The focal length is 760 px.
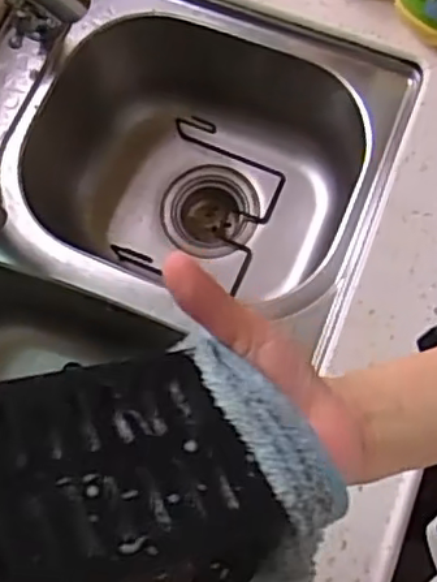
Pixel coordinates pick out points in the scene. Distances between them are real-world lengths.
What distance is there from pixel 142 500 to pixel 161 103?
604 mm

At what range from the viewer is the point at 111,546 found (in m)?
0.276

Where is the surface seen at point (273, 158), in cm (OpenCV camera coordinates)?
(6.2, -14.8, 83.4)

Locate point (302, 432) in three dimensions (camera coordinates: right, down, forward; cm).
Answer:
(3.6, 5.8, 32.5)

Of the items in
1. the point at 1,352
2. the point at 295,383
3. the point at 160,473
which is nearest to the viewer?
the point at 160,473

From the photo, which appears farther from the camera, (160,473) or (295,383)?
(295,383)

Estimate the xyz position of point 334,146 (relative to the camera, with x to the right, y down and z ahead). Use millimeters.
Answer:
(126, -157, 805)

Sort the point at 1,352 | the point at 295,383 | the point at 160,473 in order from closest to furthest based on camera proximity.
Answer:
the point at 160,473 → the point at 295,383 → the point at 1,352

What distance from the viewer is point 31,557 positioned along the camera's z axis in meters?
0.264

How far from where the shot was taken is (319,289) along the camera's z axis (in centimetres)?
64.7

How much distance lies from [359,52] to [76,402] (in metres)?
0.495

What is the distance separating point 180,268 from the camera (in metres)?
0.331

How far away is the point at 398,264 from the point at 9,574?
442 millimetres

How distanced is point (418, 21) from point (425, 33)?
1.4 centimetres

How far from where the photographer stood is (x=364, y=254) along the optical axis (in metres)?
0.636

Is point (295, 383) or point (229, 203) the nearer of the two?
point (295, 383)

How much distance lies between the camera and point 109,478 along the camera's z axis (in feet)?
0.965

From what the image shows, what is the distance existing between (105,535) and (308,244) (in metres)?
0.576

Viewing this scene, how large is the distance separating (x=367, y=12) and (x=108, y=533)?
562 millimetres

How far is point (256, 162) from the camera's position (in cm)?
84.9

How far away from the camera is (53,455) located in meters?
0.294

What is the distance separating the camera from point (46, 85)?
0.726m
